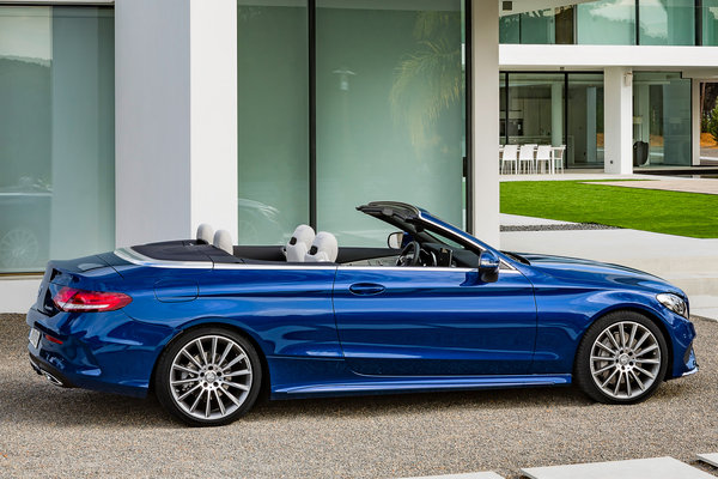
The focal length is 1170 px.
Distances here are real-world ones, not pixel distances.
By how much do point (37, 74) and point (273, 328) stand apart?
6.58 meters

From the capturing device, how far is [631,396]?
7.30 meters

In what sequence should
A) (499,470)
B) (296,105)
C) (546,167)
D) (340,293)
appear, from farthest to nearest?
(546,167) > (296,105) > (340,293) > (499,470)

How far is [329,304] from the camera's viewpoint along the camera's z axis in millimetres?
6844

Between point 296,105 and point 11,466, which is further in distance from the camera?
point 296,105

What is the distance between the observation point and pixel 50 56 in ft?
40.2

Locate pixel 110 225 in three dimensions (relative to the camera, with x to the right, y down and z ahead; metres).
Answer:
(-2.64, -0.15, 12.45)

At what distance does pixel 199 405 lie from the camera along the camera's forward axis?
266 inches

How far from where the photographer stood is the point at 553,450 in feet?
20.3

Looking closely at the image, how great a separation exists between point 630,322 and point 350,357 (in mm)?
1792

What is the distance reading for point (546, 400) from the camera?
7.53 meters

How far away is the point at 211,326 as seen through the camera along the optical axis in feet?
22.1

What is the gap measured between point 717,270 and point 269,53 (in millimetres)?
5926

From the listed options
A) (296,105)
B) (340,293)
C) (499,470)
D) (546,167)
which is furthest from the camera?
(546,167)

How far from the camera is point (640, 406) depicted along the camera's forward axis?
730 centimetres

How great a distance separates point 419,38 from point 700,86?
37898 mm

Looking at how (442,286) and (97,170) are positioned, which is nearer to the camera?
(442,286)

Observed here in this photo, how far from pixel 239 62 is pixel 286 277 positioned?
553cm

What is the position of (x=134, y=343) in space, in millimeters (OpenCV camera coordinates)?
(-1264, 583, 6582)

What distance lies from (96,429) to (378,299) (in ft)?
5.92

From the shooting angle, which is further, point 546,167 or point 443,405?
point 546,167

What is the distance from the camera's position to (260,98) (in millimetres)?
12016

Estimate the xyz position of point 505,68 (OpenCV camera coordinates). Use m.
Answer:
(5.20, -6.05, 41.44)
